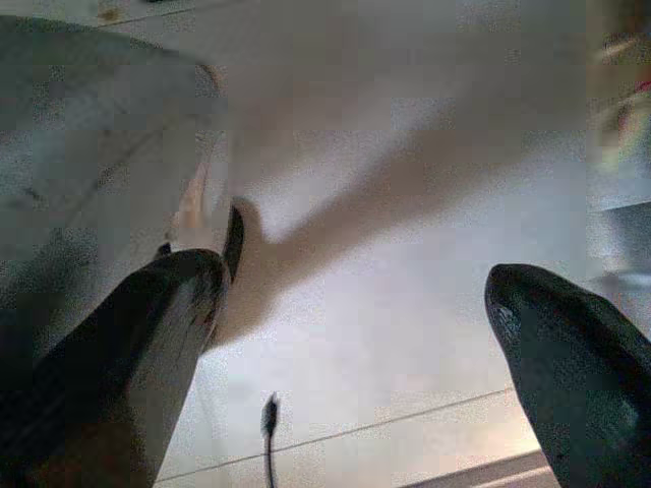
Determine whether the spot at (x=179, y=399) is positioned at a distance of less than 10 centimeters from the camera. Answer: yes
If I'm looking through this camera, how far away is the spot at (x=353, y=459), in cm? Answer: around 59.0 centimeters
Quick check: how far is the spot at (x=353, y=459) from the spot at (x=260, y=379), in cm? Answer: around 18.3 centimeters
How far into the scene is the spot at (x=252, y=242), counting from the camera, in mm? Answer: around 524 millimeters
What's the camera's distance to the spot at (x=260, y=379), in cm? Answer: around 55.6 centimeters
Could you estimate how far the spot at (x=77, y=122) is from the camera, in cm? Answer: around 10.3 centimeters
